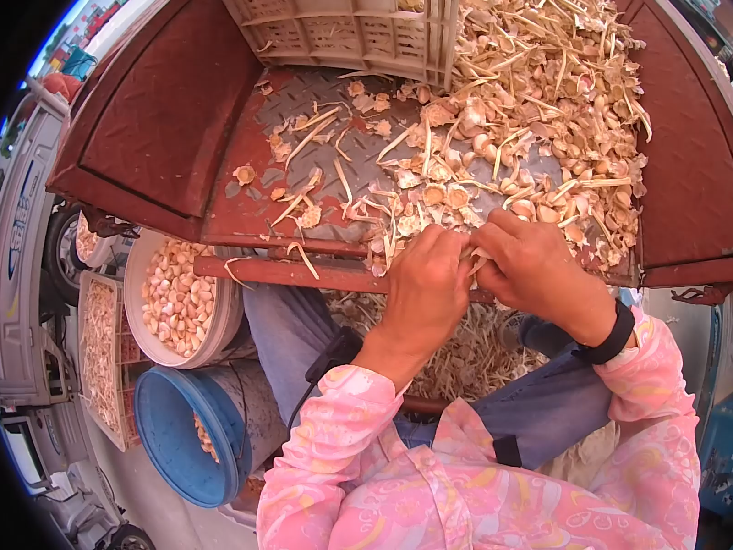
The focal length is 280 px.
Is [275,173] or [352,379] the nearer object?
[352,379]

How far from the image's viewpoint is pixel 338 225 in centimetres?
31.1

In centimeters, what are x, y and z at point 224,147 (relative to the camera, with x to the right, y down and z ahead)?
(-20.6, -17.7, 33.1)

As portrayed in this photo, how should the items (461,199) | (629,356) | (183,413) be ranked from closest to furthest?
1. (629,356)
2. (461,199)
3. (183,413)

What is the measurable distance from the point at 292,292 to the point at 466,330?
396 millimetres

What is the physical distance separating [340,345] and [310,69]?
40.9cm

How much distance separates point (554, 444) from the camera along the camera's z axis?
9.83 inches

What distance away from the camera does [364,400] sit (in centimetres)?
21.6

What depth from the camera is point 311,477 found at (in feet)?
0.685

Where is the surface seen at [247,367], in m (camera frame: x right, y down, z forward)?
(-0.300, 0.223, 0.628)

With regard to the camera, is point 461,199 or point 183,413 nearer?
point 461,199

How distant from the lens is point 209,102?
0.918 ft

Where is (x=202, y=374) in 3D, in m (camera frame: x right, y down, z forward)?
(-0.338, 0.193, 0.473)

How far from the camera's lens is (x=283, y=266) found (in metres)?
0.314

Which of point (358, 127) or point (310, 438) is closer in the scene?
point (310, 438)

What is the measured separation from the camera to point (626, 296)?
526 mm

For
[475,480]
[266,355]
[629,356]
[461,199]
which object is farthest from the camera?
[266,355]

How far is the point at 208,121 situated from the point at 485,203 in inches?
14.64

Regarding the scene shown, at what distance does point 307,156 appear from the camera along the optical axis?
333 mm

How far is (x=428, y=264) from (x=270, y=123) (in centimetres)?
31.8

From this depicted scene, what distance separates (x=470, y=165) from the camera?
314 millimetres

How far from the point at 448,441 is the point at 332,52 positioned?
0.529 meters

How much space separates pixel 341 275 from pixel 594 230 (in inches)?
13.04
